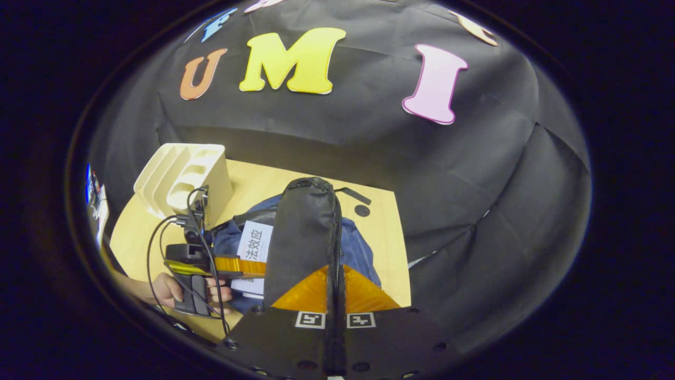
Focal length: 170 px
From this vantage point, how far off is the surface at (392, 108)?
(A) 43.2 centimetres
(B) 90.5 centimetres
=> A
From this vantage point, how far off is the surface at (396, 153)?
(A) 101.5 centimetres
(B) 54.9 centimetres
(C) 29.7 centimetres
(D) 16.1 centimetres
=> B
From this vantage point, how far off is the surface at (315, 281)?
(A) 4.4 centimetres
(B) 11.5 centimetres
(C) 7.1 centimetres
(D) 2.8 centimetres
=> B
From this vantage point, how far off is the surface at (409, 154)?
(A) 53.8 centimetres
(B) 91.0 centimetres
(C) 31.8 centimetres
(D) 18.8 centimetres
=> A
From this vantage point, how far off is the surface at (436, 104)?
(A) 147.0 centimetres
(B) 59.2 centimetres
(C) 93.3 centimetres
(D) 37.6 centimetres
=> D
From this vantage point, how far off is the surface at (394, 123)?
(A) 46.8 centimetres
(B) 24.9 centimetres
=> A
